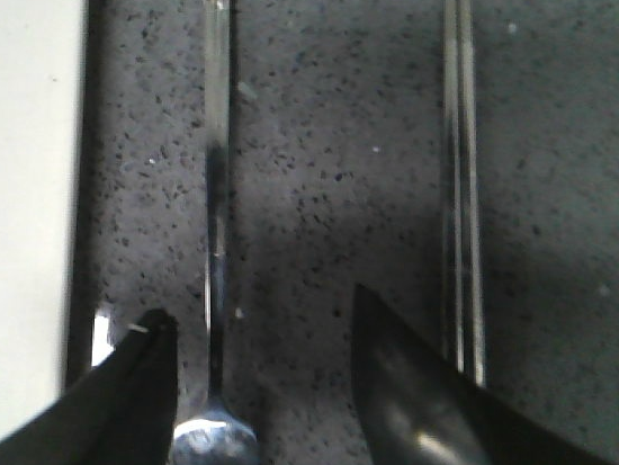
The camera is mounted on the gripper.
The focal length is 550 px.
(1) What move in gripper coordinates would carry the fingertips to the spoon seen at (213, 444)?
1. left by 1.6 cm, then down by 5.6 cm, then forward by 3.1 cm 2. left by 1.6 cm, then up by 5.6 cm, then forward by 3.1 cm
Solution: 1
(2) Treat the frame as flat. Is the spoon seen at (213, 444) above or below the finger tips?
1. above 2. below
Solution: 2
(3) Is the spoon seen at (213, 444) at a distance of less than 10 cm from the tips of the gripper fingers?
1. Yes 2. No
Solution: 1
